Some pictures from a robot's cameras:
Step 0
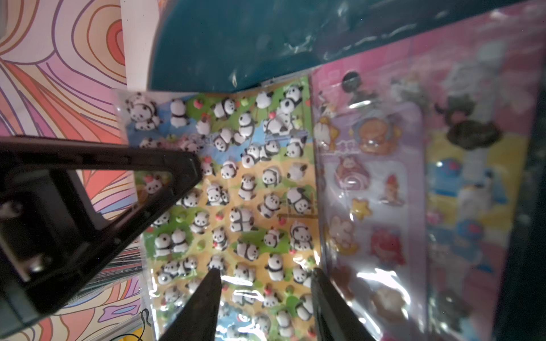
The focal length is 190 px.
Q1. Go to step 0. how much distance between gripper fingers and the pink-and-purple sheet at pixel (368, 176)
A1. It measures 6.7 cm.

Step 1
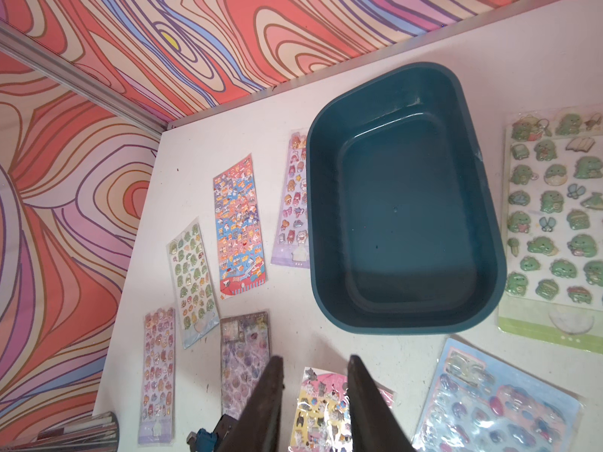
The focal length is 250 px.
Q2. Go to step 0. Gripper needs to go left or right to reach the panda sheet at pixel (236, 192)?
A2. My answer: left.

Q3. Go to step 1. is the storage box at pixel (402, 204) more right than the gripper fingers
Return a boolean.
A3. True

